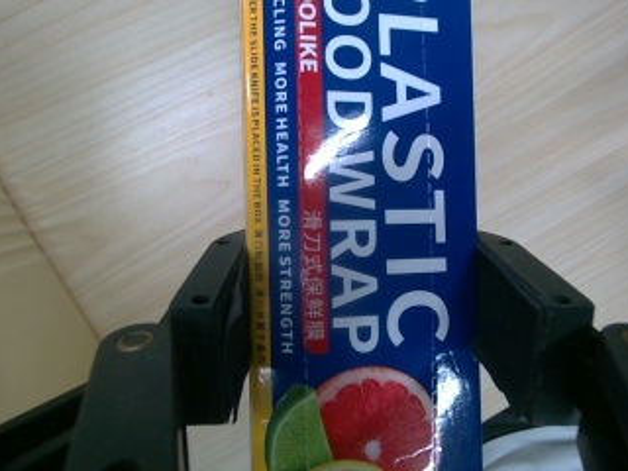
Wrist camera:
> what depth is the surface at (4,383) at
Use mm.
167 millimetres
> what depth is the surface at (309,189) at
Use mm.
91 millimetres
> what depth is the surface at (603,367) at
Use mm.
63 millimetres
> what depth is the surface at (295,114) at
Use mm.
92 millimetres
> what depth is the surface at (209,387) at
Use mm.
73 millimetres
